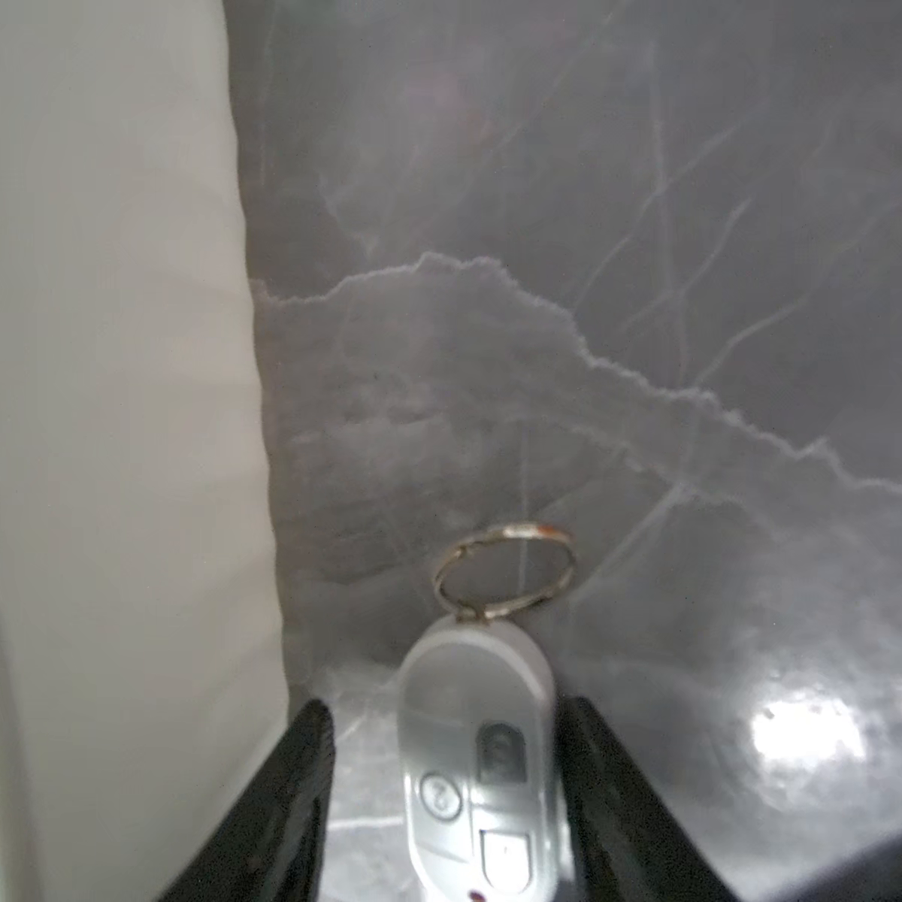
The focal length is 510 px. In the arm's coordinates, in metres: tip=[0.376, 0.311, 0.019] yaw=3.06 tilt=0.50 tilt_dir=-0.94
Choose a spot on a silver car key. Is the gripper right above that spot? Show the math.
Silver car key: at (475, 780)
Where the gripper would land: (430, 728)
Gap right in the picture ≈ 0.010 m
Gap up in the picture ≈ -0.003 m
Picture right, in the arm's axes = (cos(yaw), sin(yaw)) = (cos(3.06), sin(3.06)) = (-0.997, 0.082)
Picture up, in the arm's axes = (-sin(yaw), cos(yaw)) = (-0.082, -0.997)
Move = gap right × picture right + gap up × picture up = 0.010 × (-0.997, 0.082) + (-0.003) × (-0.082, -0.997) = (-0.010, 0.004) m
Goal = tip + move = (0.376, 0.311) + (-0.010, 0.004) = (0.366, 0.315) m
Length of the move = √((-0.010)² + 0.004²) = 0.011 m
Lined up (within 0.02 m)? 0.011 < 0.02, so yes
